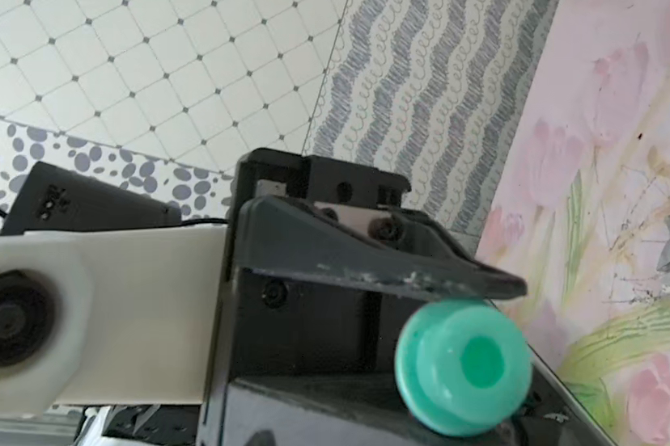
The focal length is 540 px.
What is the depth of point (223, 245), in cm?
17.1
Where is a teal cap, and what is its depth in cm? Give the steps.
Location: (464, 353)
Edge pixels: (396, 368), (531, 368)
Size in pixels = 531 - 396 = 135 px
Actual size ≈ 2.5 cm
Depth = focal length · actual size / size in pixels = 540 · 2.5 / 135 = 10.0 cm
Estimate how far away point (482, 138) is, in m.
0.757
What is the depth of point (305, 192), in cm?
19.0
